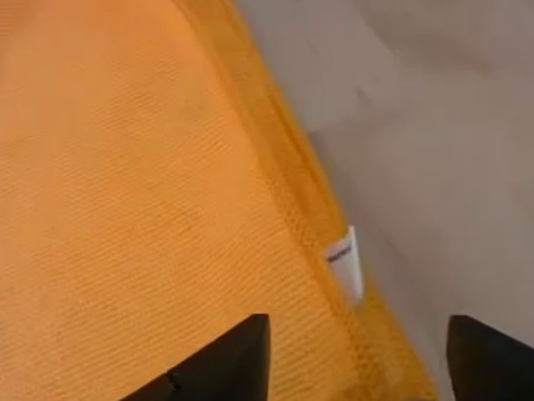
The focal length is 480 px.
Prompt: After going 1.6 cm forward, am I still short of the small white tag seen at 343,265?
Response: yep

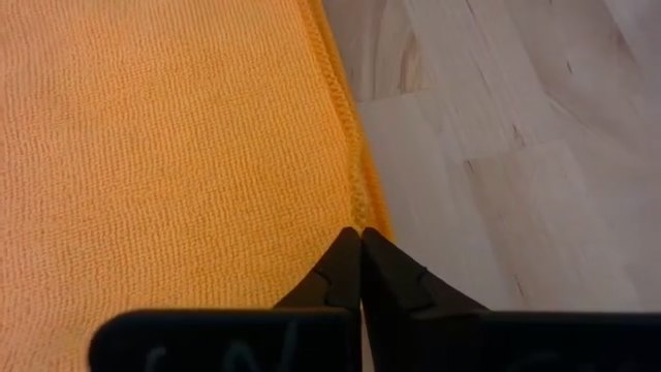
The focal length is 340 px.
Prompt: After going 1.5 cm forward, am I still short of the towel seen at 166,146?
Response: yep

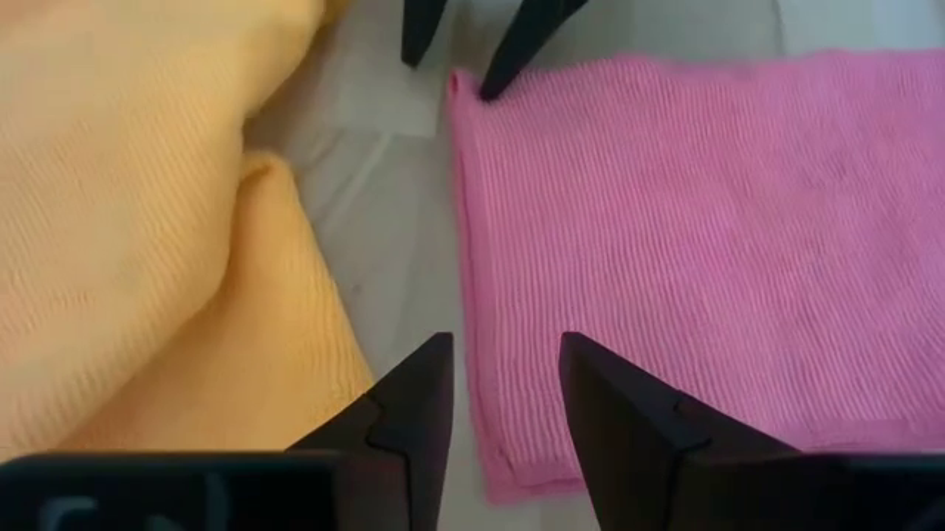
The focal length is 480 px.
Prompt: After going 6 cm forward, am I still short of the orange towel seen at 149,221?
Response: nope

